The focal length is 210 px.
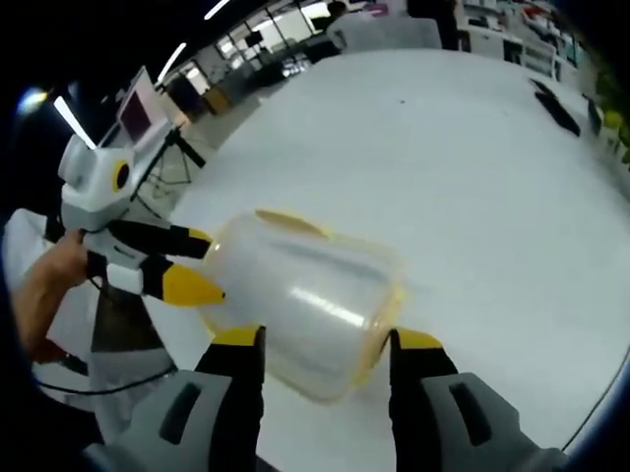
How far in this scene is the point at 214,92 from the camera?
133.09 inches

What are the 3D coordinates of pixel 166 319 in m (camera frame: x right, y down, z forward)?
(-0.277, 0.145, 0.274)

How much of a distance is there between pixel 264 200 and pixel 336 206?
0.122 m

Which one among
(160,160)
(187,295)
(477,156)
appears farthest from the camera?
(160,160)

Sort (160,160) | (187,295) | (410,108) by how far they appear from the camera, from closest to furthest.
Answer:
(187,295) < (410,108) < (160,160)

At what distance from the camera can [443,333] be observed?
0.462ft

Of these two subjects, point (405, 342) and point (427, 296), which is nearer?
point (405, 342)

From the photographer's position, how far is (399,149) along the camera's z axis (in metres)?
0.256

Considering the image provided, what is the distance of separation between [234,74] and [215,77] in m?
0.589

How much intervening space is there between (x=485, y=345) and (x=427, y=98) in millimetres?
406

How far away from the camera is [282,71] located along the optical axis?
136.23 inches

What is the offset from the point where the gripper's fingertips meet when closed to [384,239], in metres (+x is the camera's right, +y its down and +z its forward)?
(0.051, -0.054, 0.077)

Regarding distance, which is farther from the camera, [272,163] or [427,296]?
[272,163]

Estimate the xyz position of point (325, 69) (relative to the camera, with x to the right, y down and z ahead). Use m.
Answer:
(0.011, -0.635, 0.598)

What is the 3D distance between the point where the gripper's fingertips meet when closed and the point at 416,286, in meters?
0.085

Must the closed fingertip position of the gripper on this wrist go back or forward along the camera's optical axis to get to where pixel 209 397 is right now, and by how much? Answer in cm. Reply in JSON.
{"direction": "back", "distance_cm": 8.4}

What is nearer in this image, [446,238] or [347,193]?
[446,238]

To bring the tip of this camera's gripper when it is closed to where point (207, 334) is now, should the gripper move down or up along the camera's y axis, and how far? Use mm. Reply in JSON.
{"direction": "down", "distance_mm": 75}

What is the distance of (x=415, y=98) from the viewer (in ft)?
1.012

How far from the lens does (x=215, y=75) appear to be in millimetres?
3324

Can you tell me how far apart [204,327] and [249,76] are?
5.342 metres

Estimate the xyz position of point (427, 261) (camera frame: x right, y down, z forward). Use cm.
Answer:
(9.8, 2.2, 17.7)

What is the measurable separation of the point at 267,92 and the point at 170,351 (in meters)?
4.286

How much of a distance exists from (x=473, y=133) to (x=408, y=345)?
313 millimetres

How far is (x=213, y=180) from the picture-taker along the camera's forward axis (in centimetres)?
42.6

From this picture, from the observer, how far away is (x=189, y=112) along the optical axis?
3.900 metres

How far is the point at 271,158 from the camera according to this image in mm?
362
